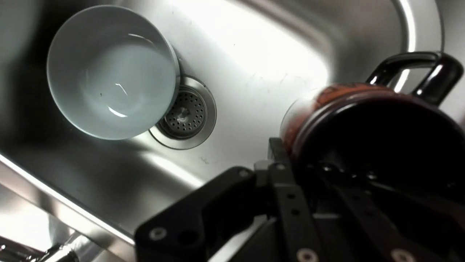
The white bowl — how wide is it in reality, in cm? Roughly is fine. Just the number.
17
